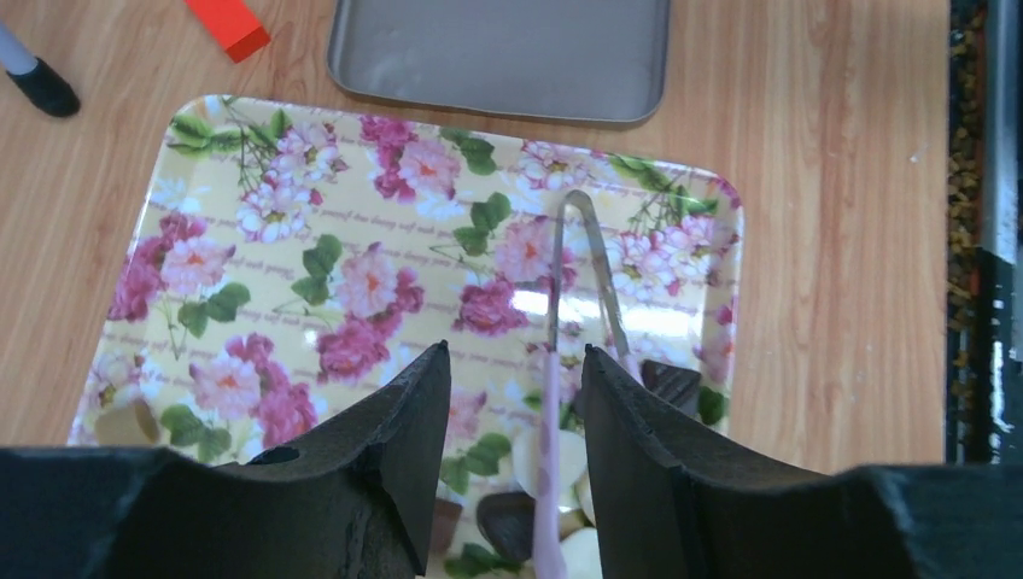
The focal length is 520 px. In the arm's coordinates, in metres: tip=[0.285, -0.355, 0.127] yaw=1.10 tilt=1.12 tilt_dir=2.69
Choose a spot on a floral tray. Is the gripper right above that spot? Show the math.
Floral tray: at (343, 241)
Going straight down, the gripper lands at: (522, 381)
Error right in the picture: about -0.091 m
Error up in the picture: about 0.069 m
Picture right, in the arm's axes = (cos(yaw), sin(yaw)) = (cos(1.10), sin(1.10)) = (0.454, 0.891)
Picture up, in the arm's axes = (-sin(yaw), cos(yaw)) = (-0.891, 0.454)
Move = error right * picture right + error up * picture up = -0.091 * (0.454, 0.891) + 0.069 * (-0.891, 0.454) = (-0.103, -0.050) m
New position = tip + move = (0.285, -0.355) + (-0.103, -0.050) = (0.182, -0.405) m
Length of the move = sqrt((-0.103)^2 + (-0.050)^2) = 0.114 m
Lined up (within 0.02 m)? 0.114 >= 0.02, so no
